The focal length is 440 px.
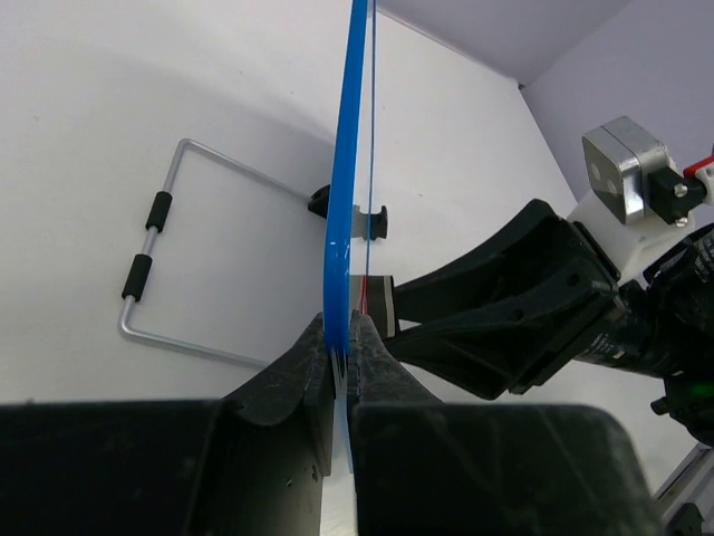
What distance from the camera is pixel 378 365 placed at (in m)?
0.096

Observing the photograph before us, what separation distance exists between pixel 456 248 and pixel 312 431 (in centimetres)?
41.4

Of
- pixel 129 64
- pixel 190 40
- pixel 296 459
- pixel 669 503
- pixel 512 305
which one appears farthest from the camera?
pixel 669 503

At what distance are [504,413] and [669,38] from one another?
93.3cm

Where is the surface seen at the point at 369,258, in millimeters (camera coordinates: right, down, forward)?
(8, -14, 382)

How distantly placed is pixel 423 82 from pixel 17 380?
1.864ft

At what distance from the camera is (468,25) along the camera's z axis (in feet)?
2.368

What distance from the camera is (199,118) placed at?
33.3 cm

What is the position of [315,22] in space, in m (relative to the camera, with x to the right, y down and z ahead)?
(-0.052, -0.288, 0.497)

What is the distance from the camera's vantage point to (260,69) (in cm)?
40.2

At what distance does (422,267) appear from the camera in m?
0.421

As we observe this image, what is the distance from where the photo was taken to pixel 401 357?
25.8 cm

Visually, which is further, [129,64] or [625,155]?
[129,64]

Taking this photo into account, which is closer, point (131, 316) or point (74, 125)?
point (131, 316)

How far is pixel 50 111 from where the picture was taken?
0.265 m

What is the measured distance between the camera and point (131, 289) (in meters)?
0.246

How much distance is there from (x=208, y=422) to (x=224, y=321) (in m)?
0.250
